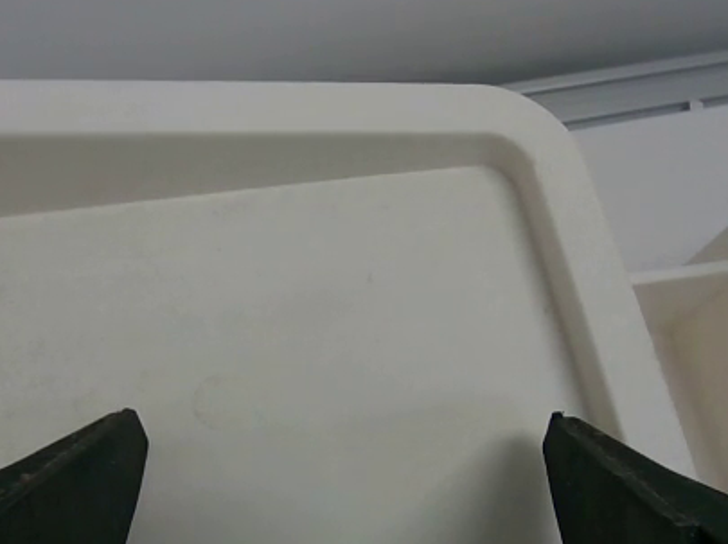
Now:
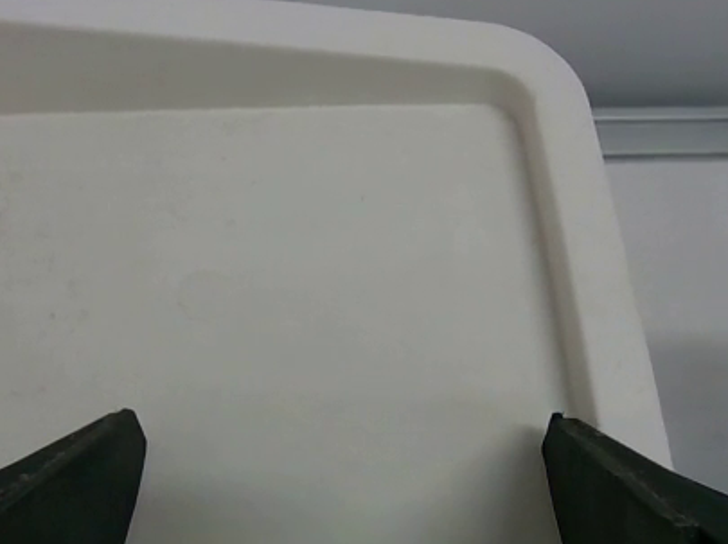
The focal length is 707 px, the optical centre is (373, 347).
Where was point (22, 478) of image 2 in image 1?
on the gripper
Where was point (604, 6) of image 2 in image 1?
[437, 23]
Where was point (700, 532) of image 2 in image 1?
on the gripper
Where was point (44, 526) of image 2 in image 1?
on the gripper
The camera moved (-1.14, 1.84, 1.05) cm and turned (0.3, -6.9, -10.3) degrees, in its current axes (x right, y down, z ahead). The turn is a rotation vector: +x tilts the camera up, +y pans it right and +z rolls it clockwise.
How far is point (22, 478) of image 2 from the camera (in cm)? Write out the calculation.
In image 1: it moves with the camera, so can't triangulate
Depth ≈ 10.7 cm
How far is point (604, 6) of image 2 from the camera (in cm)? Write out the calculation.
In image 1: (437, 23)
Lens distortion: small
Corrected for the turn = (437, 23) rotated by (-0.3, 6.9, 10.3) degrees = (582, 45)
Shift in y = 45 - 6 = 39 px
Pixels from centre = 45 - 347 = -302 px
Depth = (focal length * move down - pixels from centre * move ahead) / shift = (707 * 1.84 - (-302) * 1.05) / 39 = (1300.88 - (-317.1)) / 39 = 1617.98 / 39 = 41.5 cm
